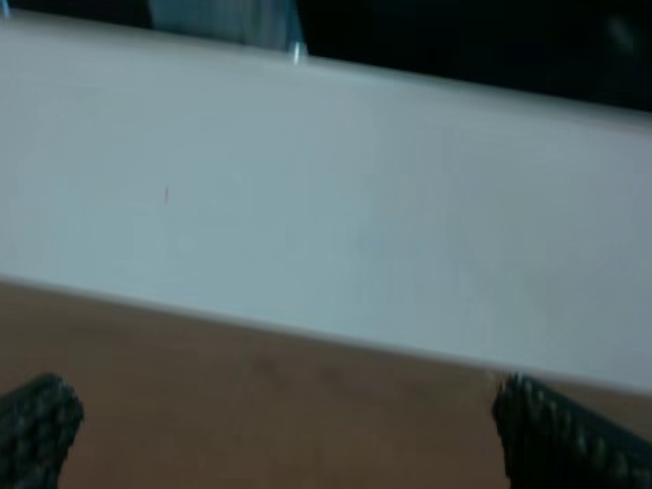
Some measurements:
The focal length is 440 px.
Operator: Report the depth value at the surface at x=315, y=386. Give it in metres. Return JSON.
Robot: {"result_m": 0.524}
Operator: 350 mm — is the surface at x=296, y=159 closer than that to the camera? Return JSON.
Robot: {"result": false}
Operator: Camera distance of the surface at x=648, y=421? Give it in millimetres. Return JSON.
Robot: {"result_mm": 601}
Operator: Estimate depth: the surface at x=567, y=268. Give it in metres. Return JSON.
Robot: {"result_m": 0.635}
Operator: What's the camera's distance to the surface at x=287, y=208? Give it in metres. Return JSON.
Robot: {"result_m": 0.607}
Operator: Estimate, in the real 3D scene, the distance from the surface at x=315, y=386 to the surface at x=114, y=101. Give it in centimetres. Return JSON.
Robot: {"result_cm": 45.4}
